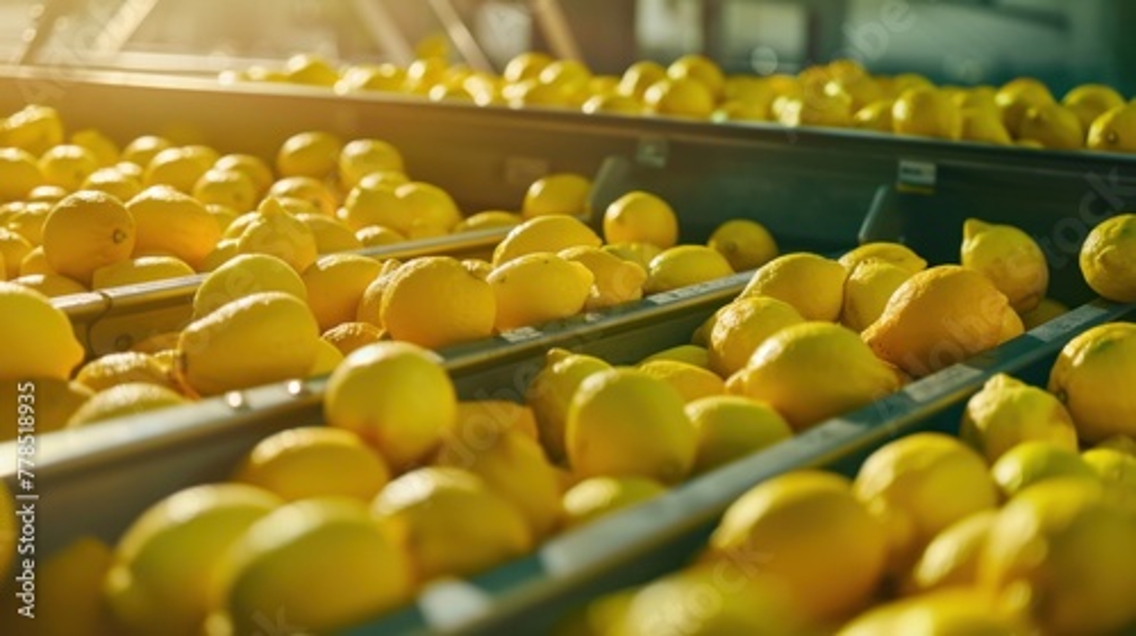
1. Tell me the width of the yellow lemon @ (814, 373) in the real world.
around 53mm
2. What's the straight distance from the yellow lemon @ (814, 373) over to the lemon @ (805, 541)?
around 197mm
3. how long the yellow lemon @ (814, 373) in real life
around 86mm
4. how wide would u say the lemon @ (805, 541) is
around 70mm
